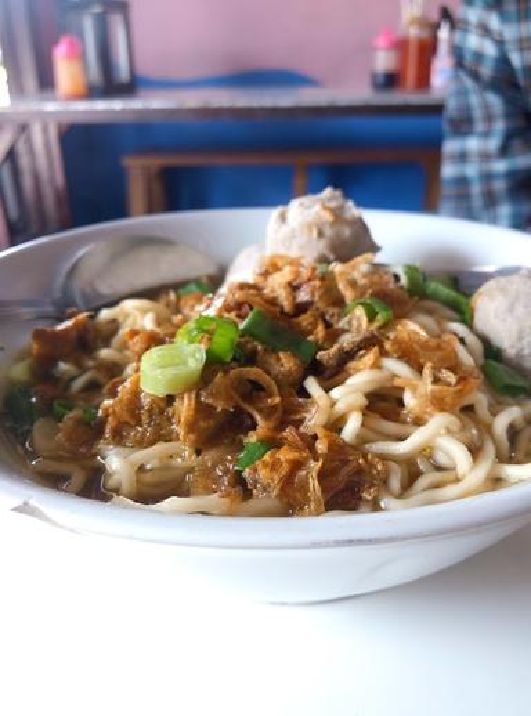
larger in reality the plastic sauce bottle @ <416, 54> or the bottle with red cap @ <69, 68> ... the plastic sauce bottle
estimated depth of the bottle with red cap @ <69, 68> ... 2.50m
estimated width of the bottle with red cap @ <69, 68> ... 0.07m
